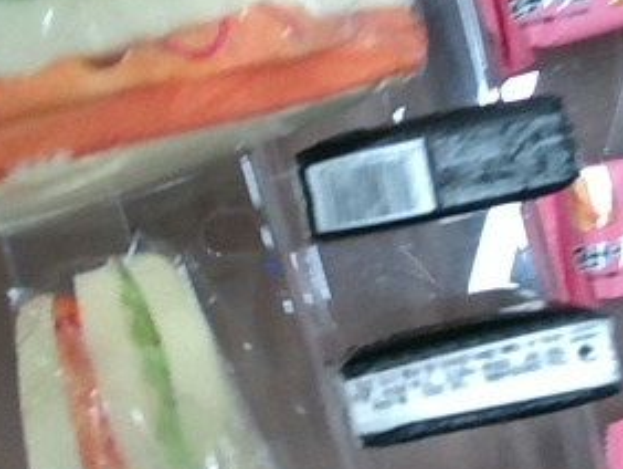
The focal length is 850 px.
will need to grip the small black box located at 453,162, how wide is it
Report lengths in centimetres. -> 2.8 centimetres
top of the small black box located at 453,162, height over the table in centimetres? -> 14.6 centimetres
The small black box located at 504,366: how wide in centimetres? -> 2.8 centimetres
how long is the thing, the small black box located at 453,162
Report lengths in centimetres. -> 7.2 centimetres
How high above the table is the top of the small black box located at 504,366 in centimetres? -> 14.5 centimetres
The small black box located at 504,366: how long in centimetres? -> 7.3 centimetres
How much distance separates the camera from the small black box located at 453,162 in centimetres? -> 22.9 centimetres
